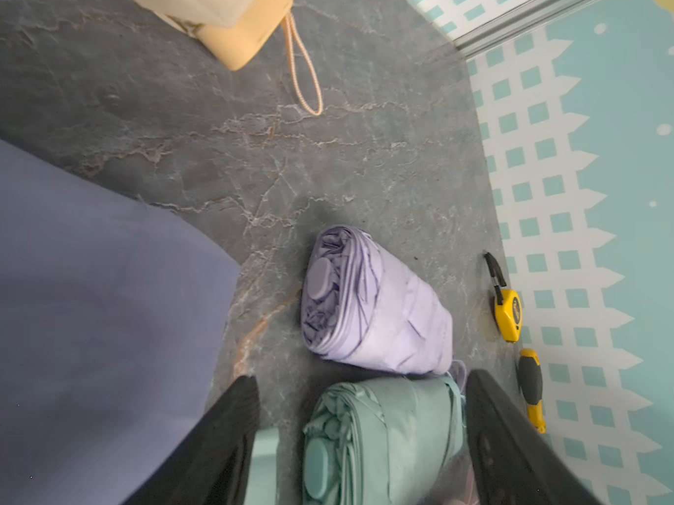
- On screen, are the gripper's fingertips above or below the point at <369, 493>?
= above
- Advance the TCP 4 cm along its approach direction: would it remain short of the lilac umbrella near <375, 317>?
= yes
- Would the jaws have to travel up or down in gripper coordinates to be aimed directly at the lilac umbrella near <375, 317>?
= down
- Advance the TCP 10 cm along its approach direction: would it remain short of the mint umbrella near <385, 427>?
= no
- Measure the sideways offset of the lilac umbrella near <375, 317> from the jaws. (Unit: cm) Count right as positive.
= 0.9
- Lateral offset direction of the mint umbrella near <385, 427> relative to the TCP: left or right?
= right
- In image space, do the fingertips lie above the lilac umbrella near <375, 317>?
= no
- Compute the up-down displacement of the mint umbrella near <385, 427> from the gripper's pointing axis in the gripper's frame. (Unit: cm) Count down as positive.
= 8.8
